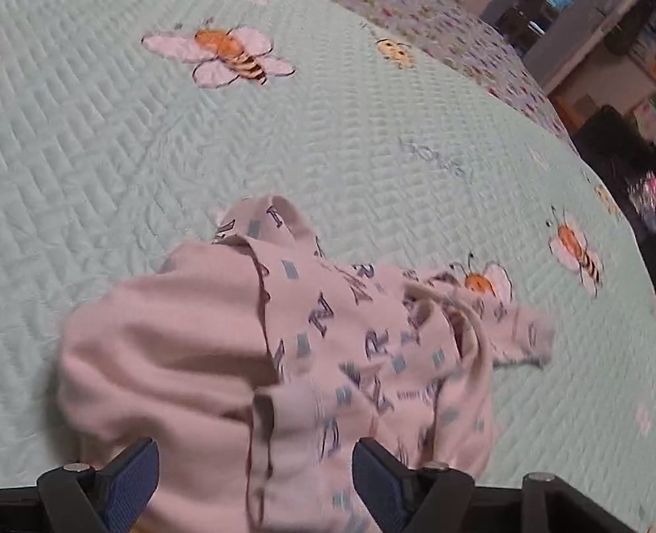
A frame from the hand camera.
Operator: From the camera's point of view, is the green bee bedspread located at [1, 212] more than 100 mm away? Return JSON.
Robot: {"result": true}
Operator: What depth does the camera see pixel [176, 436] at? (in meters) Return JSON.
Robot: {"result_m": 0.194}
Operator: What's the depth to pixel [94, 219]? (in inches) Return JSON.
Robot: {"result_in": 11.6}
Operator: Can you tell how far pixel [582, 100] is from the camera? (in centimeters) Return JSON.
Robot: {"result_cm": 244.6}
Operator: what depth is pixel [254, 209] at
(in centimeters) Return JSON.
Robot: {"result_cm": 33.9}
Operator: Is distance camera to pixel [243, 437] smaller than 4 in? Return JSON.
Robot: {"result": false}
